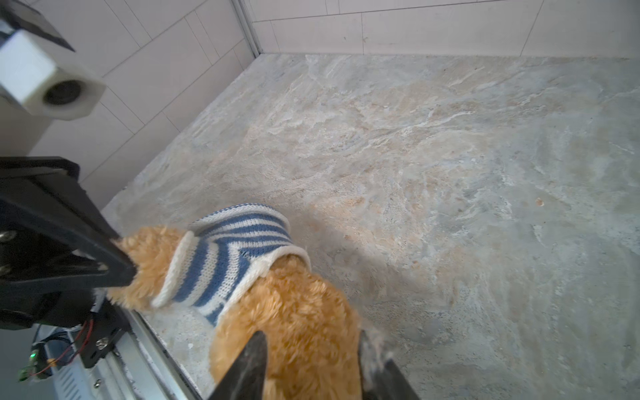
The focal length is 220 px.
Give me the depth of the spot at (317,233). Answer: 0.346m
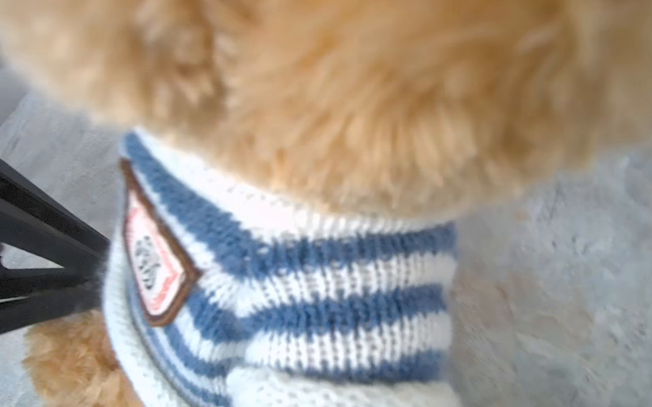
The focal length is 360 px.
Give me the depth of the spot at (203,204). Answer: 0.069m
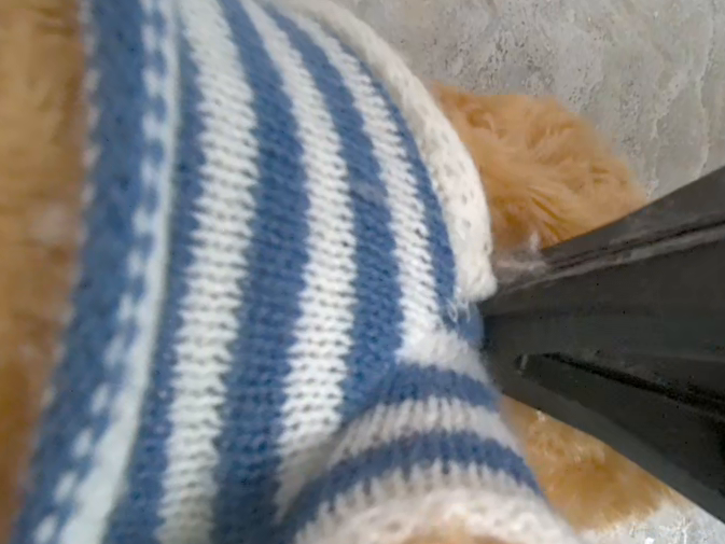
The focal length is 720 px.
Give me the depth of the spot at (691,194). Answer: 0.117m
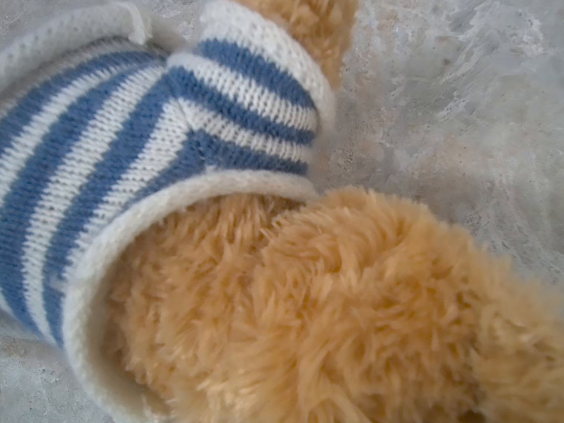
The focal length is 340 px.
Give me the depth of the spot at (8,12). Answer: 0.410m
